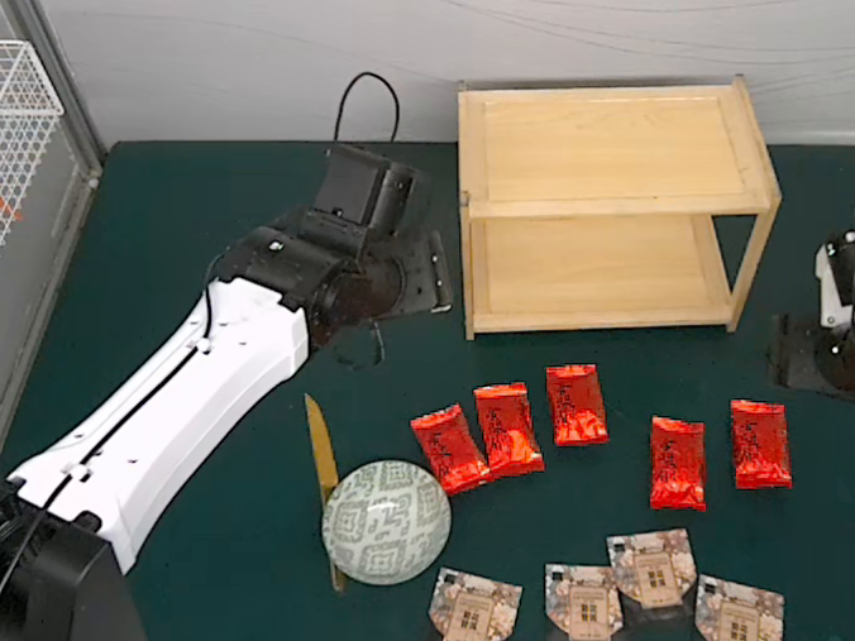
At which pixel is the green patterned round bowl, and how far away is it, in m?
(387, 521), 0.902 m
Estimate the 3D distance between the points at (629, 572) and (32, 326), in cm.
75.7
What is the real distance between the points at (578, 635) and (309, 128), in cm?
71.5
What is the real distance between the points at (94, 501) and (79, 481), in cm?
1.4
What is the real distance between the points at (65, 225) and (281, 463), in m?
0.50
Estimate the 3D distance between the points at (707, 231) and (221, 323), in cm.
72.1
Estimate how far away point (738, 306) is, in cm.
102.4
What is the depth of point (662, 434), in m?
0.96
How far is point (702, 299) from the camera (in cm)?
106.5
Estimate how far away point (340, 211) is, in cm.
64.6
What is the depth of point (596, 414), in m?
0.97
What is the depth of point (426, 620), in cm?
85.0
